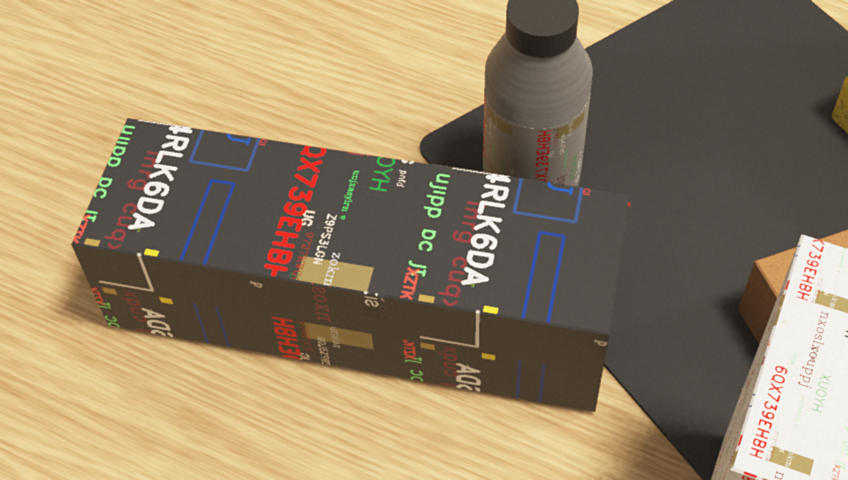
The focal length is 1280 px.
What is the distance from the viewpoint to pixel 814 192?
24.34 inches

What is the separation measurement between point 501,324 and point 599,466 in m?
0.084

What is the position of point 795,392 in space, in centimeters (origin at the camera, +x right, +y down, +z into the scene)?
(11.3, 4.6, 38.8)

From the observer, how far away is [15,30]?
69.8 cm

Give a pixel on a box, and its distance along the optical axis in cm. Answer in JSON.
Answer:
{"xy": [357, 261], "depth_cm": 52.2}

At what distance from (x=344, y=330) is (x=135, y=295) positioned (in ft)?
0.309

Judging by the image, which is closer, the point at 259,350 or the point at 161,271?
the point at 161,271

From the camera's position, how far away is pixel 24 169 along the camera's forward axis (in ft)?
2.112

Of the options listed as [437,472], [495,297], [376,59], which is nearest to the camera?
[495,297]

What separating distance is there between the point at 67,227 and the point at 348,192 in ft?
0.538

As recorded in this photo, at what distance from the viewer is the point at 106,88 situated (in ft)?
2.207

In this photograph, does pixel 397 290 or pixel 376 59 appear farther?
pixel 376 59

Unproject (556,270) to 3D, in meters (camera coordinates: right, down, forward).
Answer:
(0.054, 0.012, 0.517)

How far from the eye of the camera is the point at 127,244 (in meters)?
0.530

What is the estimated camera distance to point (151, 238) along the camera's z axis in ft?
1.743

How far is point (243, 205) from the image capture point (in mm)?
539

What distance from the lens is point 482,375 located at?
549mm

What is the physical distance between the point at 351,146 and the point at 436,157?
4.4 centimetres
